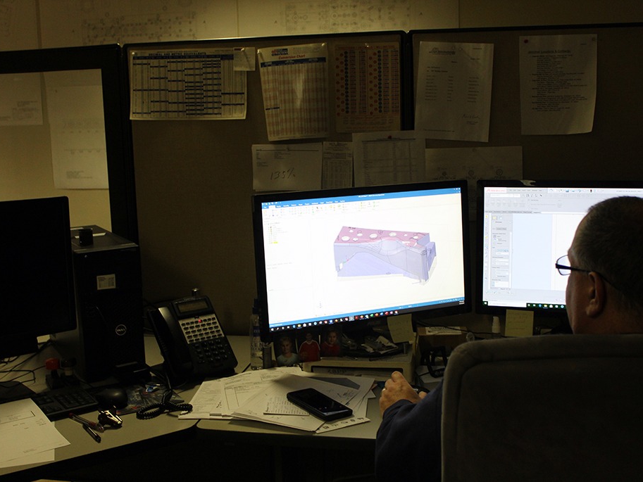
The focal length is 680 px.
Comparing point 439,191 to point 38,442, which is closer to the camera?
point 38,442

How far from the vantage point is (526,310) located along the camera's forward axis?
1.86 meters

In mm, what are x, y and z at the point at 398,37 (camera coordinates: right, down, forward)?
(218, -579, 1922)

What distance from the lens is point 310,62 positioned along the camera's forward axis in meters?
1.93

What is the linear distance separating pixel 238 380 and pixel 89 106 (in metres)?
1.99

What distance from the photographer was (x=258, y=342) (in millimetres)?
1877

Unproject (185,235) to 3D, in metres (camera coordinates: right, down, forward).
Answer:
(-0.42, -0.02, 2.11)

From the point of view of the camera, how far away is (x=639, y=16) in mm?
2938

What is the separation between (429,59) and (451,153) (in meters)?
0.27

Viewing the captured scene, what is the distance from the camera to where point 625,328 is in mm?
1009

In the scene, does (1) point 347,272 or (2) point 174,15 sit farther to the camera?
(2) point 174,15

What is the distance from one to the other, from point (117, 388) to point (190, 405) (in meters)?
0.19

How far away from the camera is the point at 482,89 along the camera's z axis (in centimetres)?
190

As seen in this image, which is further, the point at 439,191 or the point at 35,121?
the point at 35,121

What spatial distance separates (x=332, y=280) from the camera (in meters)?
1.75

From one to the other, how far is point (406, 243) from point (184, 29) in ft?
7.04

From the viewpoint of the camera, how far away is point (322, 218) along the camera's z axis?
1735 millimetres

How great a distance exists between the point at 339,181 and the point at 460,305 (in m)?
0.50

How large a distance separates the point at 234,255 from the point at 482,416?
1.36m

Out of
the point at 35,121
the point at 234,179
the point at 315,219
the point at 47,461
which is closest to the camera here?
the point at 47,461

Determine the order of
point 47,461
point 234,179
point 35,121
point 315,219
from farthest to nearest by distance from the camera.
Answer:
point 35,121 → point 234,179 → point 315,219 → point 47,461

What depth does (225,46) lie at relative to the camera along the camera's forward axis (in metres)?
1.99

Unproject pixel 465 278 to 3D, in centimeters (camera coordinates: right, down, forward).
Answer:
(39, 10, 184)
